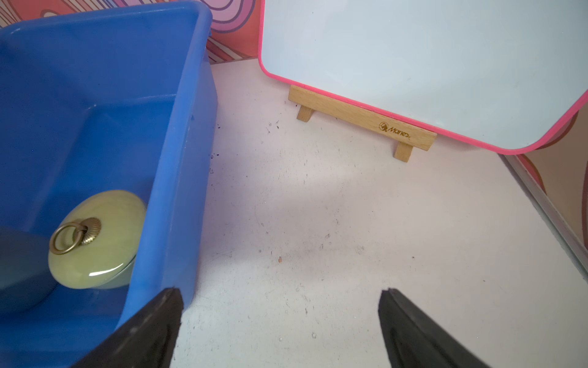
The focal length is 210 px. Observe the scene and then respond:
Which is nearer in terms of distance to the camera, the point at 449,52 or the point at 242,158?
the point at 449,52

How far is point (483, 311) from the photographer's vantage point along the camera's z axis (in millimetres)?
210

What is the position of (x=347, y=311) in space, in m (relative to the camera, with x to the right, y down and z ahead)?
(0.067, 0.126, 0.218)

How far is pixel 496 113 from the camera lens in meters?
0.216

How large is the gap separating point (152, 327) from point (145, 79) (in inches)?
16.16

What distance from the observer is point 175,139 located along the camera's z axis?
0.577 feet

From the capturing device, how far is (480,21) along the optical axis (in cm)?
19.3

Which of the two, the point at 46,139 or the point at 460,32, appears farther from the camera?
the point at 46,139

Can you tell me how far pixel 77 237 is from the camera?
0.551 feet

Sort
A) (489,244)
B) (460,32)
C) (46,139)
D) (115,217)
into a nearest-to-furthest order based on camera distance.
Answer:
(115,217), (460,32), (489,244), (46,139)

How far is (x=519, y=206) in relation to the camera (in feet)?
0.841

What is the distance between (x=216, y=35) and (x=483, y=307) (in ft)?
1.892

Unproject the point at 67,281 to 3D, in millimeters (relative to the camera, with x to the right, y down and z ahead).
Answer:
(-175, 73, 166)

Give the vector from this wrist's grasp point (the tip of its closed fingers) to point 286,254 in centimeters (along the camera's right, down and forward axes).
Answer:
(0.2, 2.9, 15.3)

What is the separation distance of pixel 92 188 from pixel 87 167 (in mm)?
46

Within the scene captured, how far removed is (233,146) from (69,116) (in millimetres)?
304

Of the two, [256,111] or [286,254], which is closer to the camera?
[286,254]

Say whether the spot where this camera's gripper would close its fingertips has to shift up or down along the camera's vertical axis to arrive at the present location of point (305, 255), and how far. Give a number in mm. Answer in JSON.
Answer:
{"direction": "down", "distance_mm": 29}

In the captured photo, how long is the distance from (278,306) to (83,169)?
36.2 cm

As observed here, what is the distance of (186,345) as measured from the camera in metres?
0.213

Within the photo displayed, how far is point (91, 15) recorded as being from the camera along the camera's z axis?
0.970 ft

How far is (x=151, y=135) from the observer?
0.351 m

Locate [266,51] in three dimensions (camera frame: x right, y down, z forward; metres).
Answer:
(-0.026, -0.180, 0.301)

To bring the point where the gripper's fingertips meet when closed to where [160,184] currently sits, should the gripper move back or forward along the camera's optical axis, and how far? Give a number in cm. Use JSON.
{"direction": "forward", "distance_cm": 6.0}

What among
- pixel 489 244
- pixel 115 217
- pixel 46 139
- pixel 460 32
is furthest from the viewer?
pixel 46 139

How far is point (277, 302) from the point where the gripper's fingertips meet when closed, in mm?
148

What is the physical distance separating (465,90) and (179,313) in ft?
1.017
